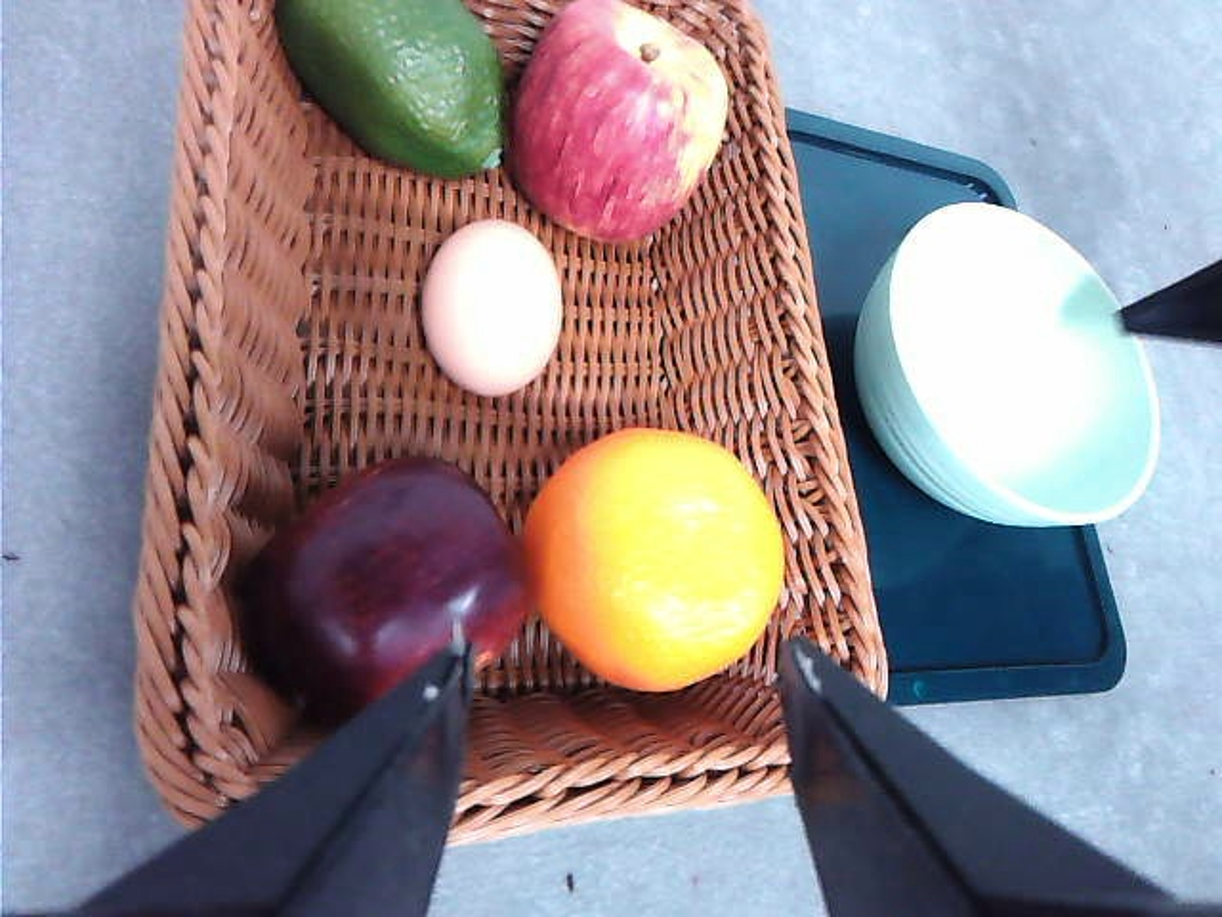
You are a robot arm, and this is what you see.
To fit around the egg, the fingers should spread 4 cm.
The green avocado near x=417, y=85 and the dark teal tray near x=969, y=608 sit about 29 cm from each other.
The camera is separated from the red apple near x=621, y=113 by 27 cm.
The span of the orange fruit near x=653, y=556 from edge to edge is 7 cm.
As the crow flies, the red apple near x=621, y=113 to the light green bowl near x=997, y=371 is 23 cm.
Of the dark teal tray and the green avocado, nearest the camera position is the green avocado.
